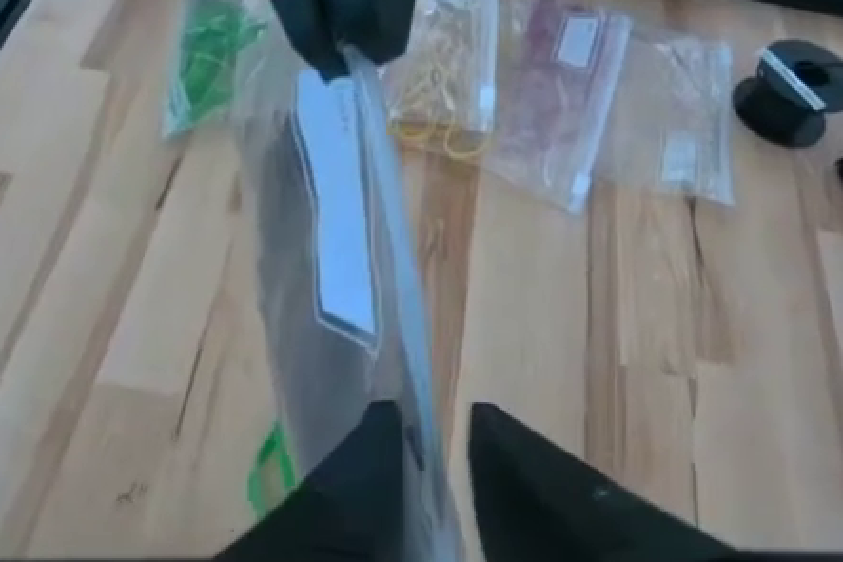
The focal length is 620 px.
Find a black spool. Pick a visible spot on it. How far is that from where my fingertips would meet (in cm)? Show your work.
Where the fingertips would meet: pixel (440, 431), depth ≈ 10.9 cm
Black spool: pixel (781, 117), depth ≈ 42.0 cm
Forward = object depth - fingertip depth = 42.0 - 10.9 = 31.1 cm
Right of the fingertips ≈ 26.5 cm
Down from the fingertips ≈ -16.2 cm
Distance = sqrt(forward^2 + right^2 + down^2) = sqrt(31.1^2 + 26.5^2 + (-16.2)^2) = 44.0 cm
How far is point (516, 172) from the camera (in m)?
0.388
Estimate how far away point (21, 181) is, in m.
0.355
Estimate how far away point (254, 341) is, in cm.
32.4
